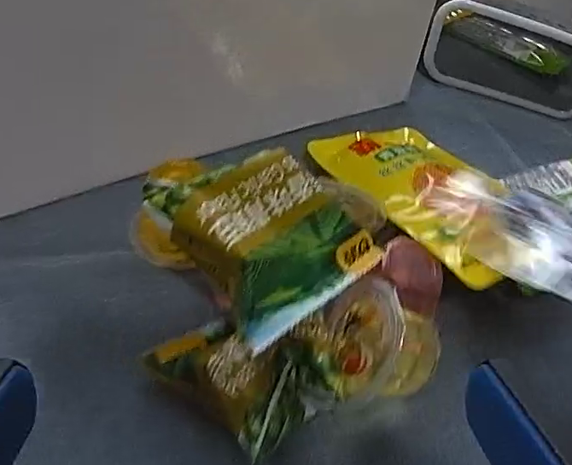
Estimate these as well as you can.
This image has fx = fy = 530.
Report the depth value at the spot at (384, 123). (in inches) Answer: Roughly 12.7 in.
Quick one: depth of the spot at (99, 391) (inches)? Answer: Roughly 6.9 in.
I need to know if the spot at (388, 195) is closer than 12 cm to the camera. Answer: No.
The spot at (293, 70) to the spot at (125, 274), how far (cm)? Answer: Roughly 13.6 cm.
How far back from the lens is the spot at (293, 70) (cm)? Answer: Roughly 26.5 cm.
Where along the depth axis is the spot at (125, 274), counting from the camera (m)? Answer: Roughly 0.213 m.
